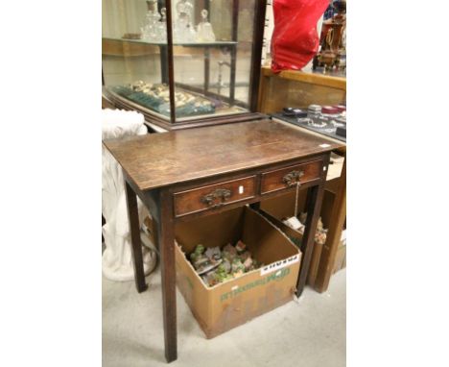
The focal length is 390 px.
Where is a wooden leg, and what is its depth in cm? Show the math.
Location: (167, 276)
Endpoints: (165, 191), (171, 360)
Span in pixels = sqrt((171 - 165)^2 + (360 - 191)^2) = 169 px
Real span: about 60.9 cm
Depth = focal length * real span / span in pixels = 390 * 60.9 / 169 = 140.5 cm
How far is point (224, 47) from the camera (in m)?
2.010
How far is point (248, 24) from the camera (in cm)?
190.7
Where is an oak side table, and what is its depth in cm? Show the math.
Location: (215, 186)
Endpoints: (130, 221), (336, 142)
Span in pixels = sqrt((336 - 130)^2 + (221 - 142)^2) = 221 px
Real span: about 81.0 cm
Depth = focal length * real span / span in pixels = 390 * 81.0 / 221 = 142.9 cm
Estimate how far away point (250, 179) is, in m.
1.413
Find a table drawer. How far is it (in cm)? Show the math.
Location: (214, 196)
Endpoints: (175, 206), (254, 184)
Span in pixels = sqrt((254 - 175)^2 + (206 - 184)^2) = 82 px
Real span: about 28.6 cm
Depth = focal length * real span / span in pixels = 390 * 28.6 / 82 = 136.0 cm
